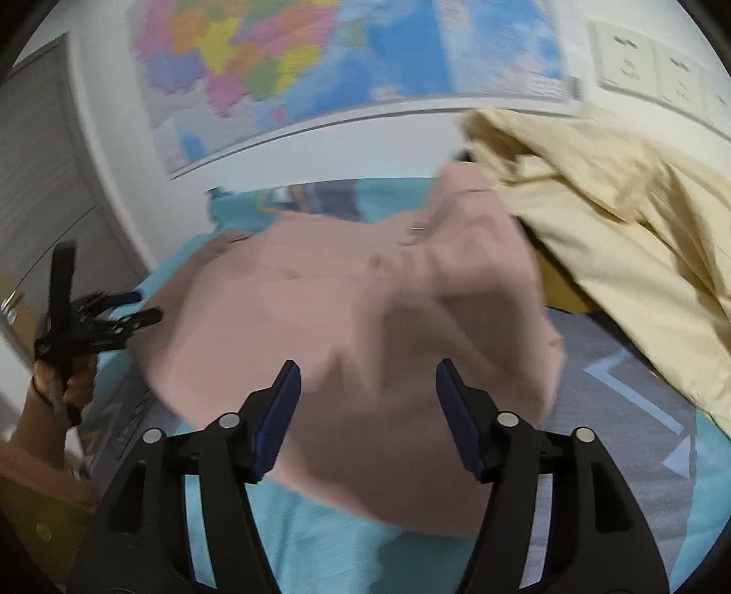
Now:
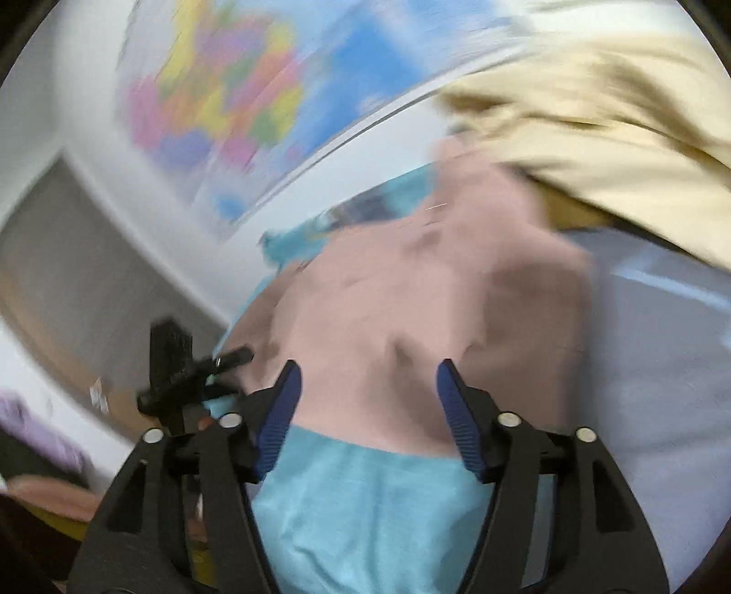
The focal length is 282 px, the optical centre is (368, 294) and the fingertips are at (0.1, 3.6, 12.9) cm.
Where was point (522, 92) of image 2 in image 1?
[560, 153]
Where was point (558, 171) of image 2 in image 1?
[562, 245]
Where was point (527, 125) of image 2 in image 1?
[550, 187]
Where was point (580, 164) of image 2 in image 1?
[587, 248]
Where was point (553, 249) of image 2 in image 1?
[540, 321]
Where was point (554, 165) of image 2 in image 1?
[561, 237]
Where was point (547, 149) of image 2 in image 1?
[566, 221]
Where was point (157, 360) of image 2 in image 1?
[57, 306]
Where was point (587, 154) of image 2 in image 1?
[599, 241]
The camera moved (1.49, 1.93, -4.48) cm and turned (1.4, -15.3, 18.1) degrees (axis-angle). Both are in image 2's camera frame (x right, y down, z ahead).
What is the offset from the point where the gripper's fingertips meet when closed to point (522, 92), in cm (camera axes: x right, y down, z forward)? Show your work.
Match in image 1: (560, 153)
Lens distortion: large, but it mostly cancels out here
Without the rotation = (560, 153) rotated by (-1.4, 15.3, -18.1) degrees = (620, 53)
Parallax in x = 620 − 522 = 98 px
Pixels from centre = 620 − 368 = 252 px
Depth = (focal length × move right − pixels from centre × move ahead) ÷ parallax = (282 × 1.49 − 252 × (-4.48)) ÷ 98 = (420.18 − (-1128.96)) ÷ 98 = 1549.14 ÷ 98 = 15.8 cm
Right of the camera ≈ 12.4 cm
Down from the camera ≈ -16.3 cm
From the fingertips = (right, down, depth) − fingertips = (12.4, -16.3, 15.8) − (0.1, 3.6, 12.9) = (12.3, -19.9, 2.9) cm
Between the fingers? no
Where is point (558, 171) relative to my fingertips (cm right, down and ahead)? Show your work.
Match in image 1: (562, 245)
Lens distortion: too large to triangulate
Estimated depth ≈ 17.0 cm
Right of the camera ≈ 15.0 cm
Down from the camera ≈ -9.8 cm
From the fingertips = (right, down, depth) − fingertips = (15.0, -9.8, 17.0) − (0.1, 3.6, 12.9) = (14.9, -13.4, 4.1) cm
Between the fingers? no
